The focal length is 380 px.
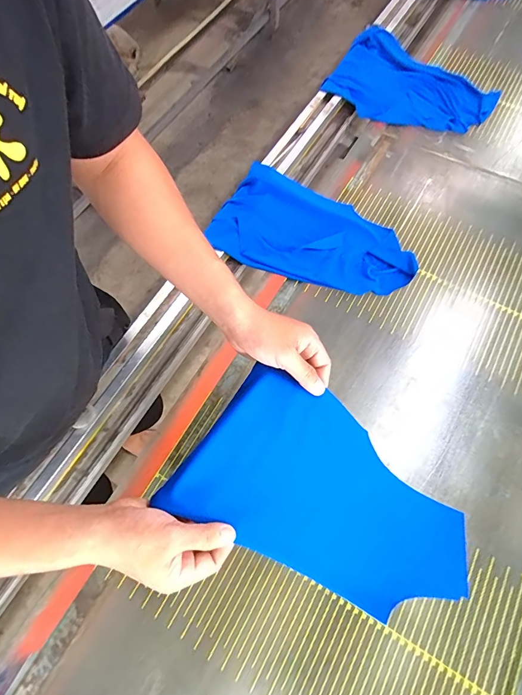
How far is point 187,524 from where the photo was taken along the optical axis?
36.8cm

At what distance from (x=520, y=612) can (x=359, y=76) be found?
0.992 meters

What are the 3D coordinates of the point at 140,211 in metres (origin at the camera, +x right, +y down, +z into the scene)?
(-0.128, -0.144, 0.401)

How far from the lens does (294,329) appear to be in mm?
436

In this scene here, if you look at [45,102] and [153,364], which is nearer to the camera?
[45,102]

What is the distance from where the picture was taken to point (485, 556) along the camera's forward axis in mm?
507

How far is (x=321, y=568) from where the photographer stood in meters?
0.466

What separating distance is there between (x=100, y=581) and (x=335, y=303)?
52.4 centimetres

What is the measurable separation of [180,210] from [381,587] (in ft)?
1.672

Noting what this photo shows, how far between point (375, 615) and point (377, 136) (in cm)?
84.2

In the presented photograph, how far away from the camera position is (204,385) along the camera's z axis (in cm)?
114.4

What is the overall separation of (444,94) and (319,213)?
435mm

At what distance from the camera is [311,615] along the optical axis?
483 mm

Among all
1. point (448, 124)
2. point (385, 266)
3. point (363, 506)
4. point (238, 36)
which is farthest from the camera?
point (238, 36)

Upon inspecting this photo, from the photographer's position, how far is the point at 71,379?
368 millimetres

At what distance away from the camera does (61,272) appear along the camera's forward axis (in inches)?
12.09

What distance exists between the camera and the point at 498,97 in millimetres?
791

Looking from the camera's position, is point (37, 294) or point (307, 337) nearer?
point (37, 294)

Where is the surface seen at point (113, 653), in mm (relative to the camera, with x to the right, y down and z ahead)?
(-181, 375, 470)

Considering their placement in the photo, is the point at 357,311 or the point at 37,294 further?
the point at 357,311

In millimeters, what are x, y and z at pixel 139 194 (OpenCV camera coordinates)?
(-128, -161, 397)

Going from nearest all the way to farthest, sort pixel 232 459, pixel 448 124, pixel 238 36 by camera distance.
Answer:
1. pixel 232 459
2. pixel 448 124
3. pixel 238 36

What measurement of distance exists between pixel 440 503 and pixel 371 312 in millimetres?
299
